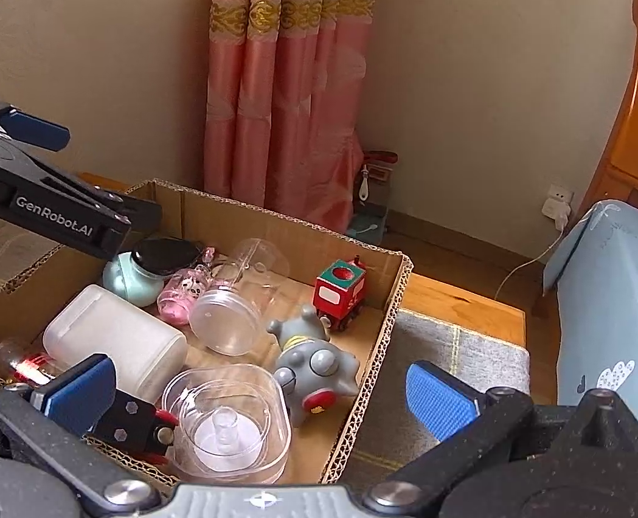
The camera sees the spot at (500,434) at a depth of 0.075m.
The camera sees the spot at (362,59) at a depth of 1.011m.
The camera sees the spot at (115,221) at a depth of 0.169m.
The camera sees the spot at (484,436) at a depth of 0.075m.
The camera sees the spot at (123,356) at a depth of 0.265m.
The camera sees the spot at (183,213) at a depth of 0.416m.
